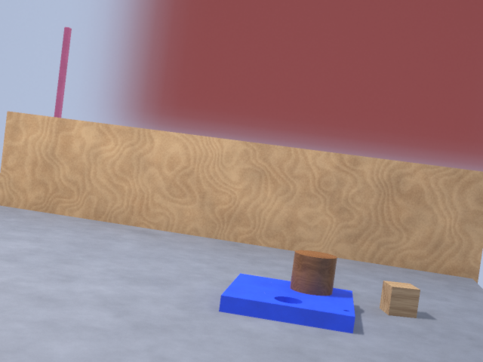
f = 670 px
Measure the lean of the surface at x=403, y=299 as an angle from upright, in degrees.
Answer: 0
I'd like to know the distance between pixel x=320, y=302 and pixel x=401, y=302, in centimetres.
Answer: 13
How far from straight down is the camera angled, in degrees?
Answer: 87
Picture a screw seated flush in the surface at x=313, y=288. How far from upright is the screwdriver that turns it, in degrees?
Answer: 90
